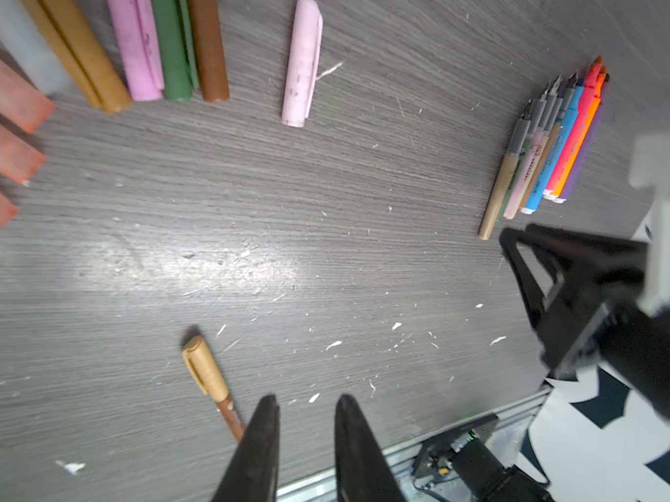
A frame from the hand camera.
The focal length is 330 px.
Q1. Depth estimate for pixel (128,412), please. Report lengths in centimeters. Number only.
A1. 21.8

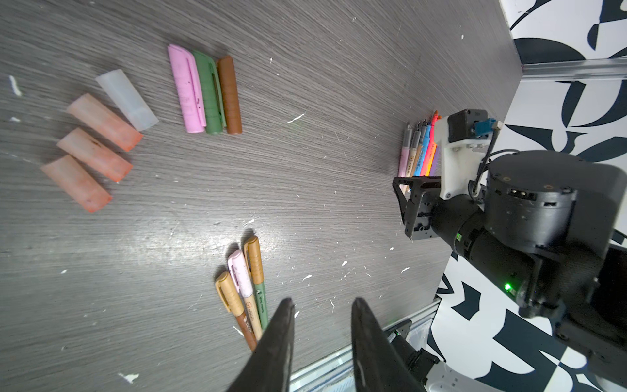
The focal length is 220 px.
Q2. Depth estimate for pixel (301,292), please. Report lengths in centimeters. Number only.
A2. 32.7

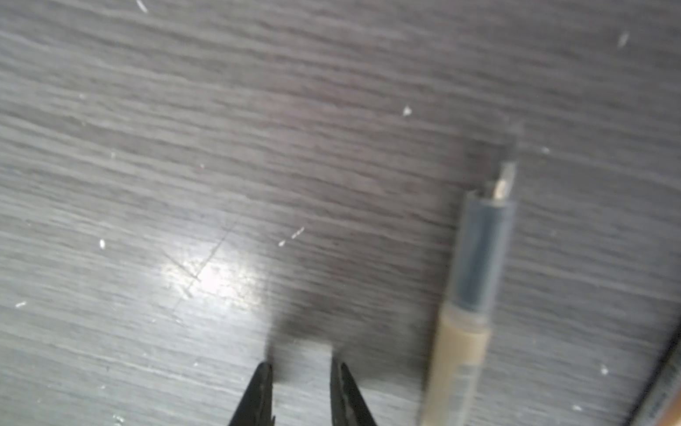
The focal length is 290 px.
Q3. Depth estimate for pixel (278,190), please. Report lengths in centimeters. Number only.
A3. 7.8

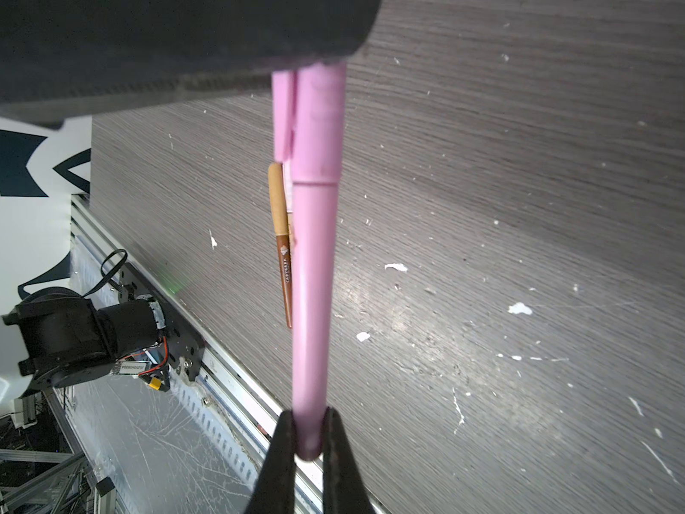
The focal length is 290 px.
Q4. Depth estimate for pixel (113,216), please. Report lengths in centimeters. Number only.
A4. 42.2

